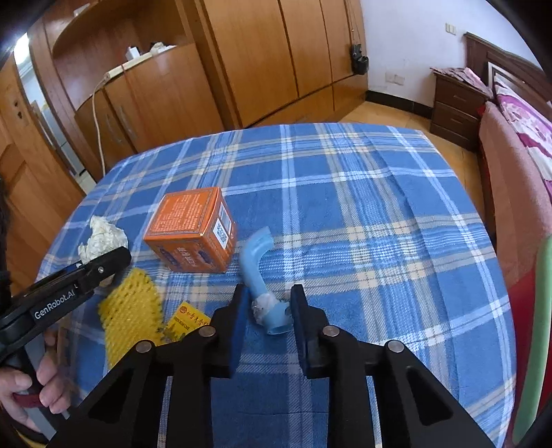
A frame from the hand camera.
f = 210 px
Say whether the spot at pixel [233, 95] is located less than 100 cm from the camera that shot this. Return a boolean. True
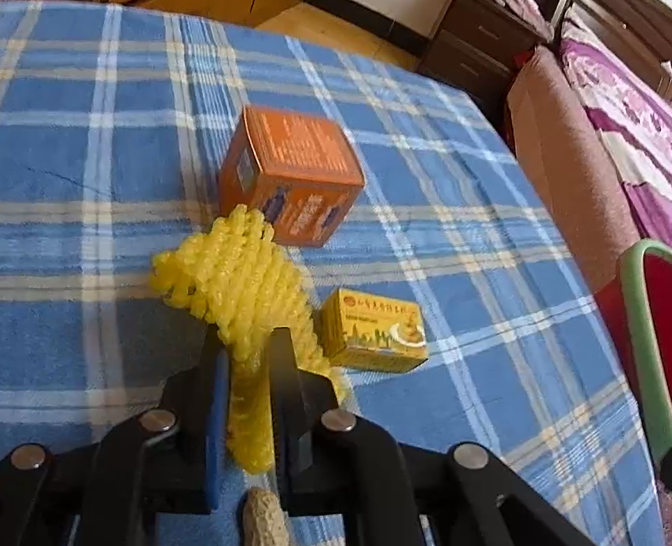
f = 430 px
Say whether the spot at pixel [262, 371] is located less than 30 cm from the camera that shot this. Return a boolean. True
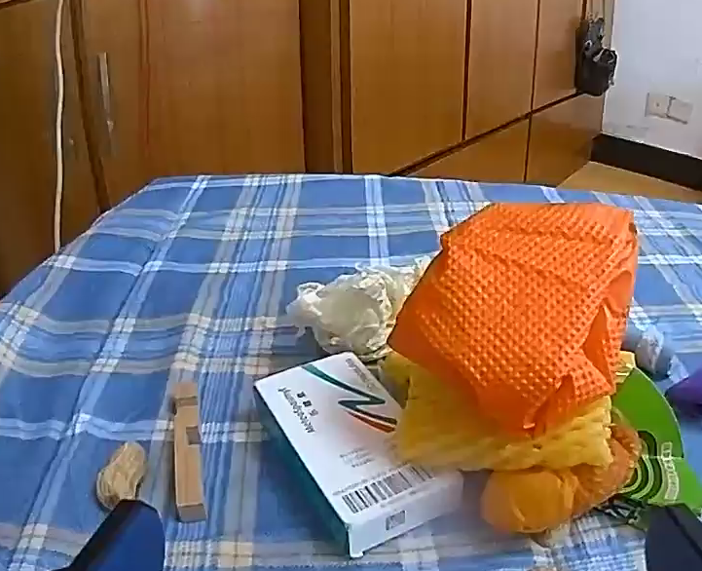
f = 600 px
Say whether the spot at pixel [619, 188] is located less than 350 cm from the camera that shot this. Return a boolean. True
